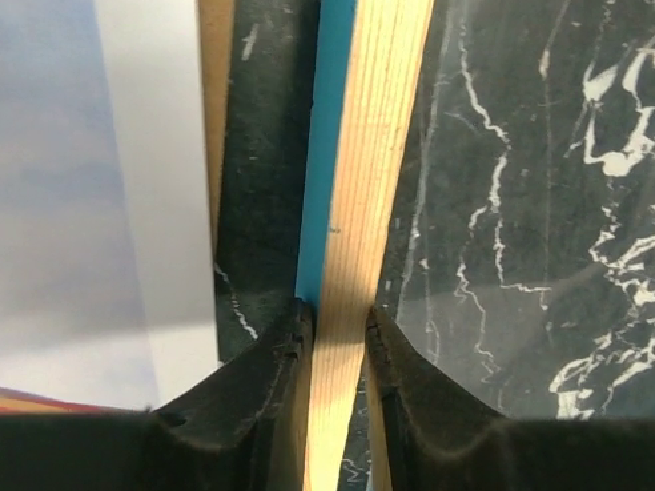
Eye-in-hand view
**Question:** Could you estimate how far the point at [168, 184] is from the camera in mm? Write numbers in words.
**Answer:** One hundred twenty-four millimetres.

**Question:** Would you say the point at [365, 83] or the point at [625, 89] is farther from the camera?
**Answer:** The point at [625, 89].

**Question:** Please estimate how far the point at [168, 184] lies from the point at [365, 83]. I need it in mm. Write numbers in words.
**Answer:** Forty-seven millimetres.

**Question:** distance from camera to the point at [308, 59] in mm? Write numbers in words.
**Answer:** One hundred eighteen millimetres.

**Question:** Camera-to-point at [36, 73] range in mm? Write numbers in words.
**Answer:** One hundred three millimetres.

